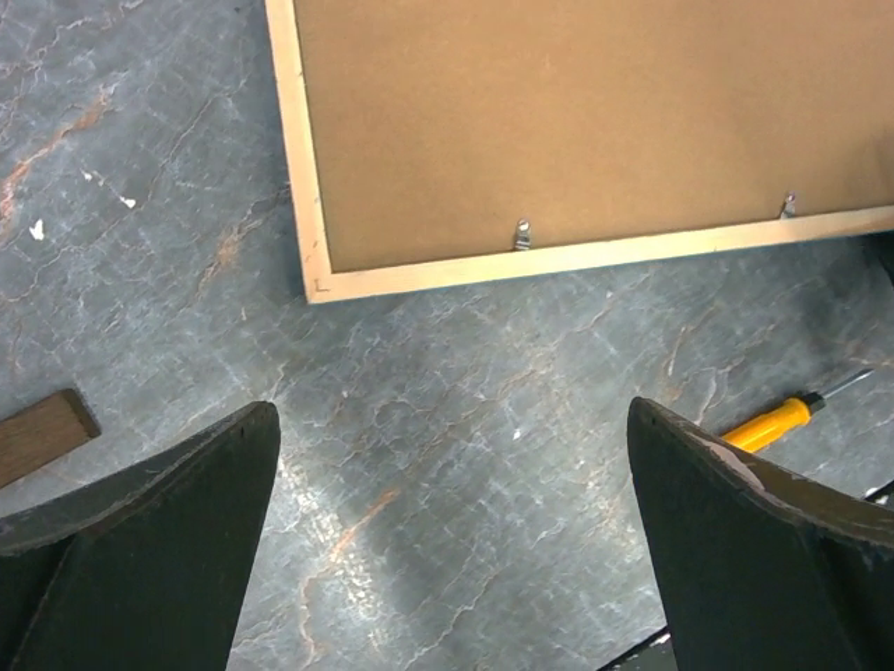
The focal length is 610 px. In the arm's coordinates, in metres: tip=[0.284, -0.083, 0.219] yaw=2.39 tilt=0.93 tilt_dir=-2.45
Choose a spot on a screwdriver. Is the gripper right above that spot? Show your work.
Screwdriver: pixel (771, 425)
Spot straight below the gripper: (391, 381)
Gap right in the image ≈ 0.244 m
Gap up in the image ≈ -0.031 m
Image right, in the arm's axes = (cos(yaw), sin(yaw)) = (cos(2.39), sin(2.39)) = (-0.731, 0.683)
Image up, in the arm's axes = (-sin(yaw), cos(yaw)) = (-0.683, -0.731)
Move = gap right × image right + gap up × image up = 0.244 × (-0.731, 0.683) + (-0.031) × (-0.683, -0.731) = (-0.157, 0.189) m
New position = tip + move = (0.284, -0.083) + (-0.157, 0.189) = (0.127, 0.106) m
Distance to move = √((-0.157)² + 0.189²) = 0.246 m
Lined up (within 0.02 m)? 0.246 ≥ 0.02, so no
